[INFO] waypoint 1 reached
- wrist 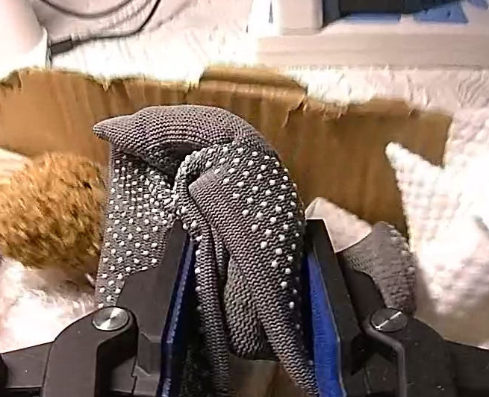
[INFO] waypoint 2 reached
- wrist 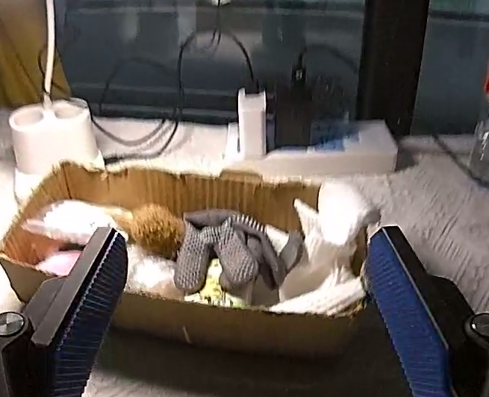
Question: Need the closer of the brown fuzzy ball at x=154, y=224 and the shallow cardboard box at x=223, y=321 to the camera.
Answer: The shallow cardboard box.

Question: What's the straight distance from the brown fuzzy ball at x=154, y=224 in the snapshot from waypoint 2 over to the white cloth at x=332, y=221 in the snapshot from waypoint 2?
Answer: 13.2cm.

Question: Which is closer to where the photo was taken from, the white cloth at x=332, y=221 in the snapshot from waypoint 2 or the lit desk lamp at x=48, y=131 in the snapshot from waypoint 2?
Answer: The white cloth.

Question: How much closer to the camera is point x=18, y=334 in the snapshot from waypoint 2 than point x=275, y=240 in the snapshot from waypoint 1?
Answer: 2.8cm.

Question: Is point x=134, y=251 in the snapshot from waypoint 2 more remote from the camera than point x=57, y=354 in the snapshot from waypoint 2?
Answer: Yes.

